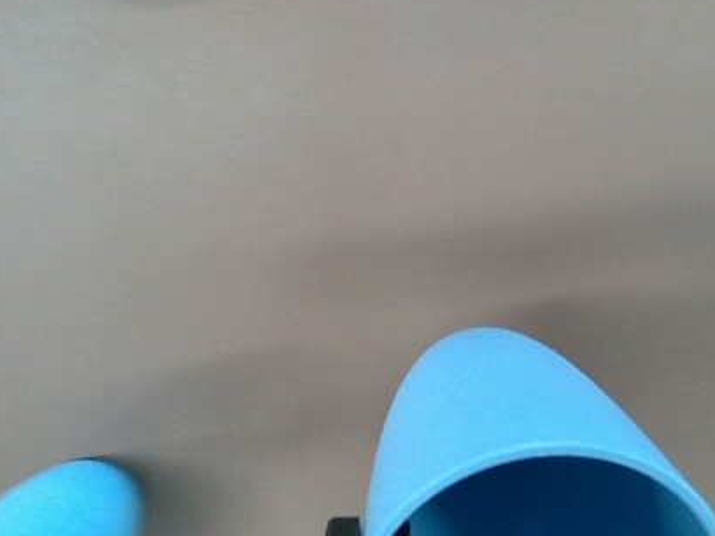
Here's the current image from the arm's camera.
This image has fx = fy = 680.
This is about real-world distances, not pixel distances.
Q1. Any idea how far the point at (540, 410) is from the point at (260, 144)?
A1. 8.9 inches

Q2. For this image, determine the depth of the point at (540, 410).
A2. 5.5 inches

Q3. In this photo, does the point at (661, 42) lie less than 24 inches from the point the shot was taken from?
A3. Yep

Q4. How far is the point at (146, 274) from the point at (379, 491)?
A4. 8.9 inches

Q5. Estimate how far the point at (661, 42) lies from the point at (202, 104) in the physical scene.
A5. 8.7 inches

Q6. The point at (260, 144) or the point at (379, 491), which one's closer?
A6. The point at (379, 491)

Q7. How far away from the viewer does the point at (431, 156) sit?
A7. 13.1 inches

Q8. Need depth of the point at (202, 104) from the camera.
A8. 12.9 inches

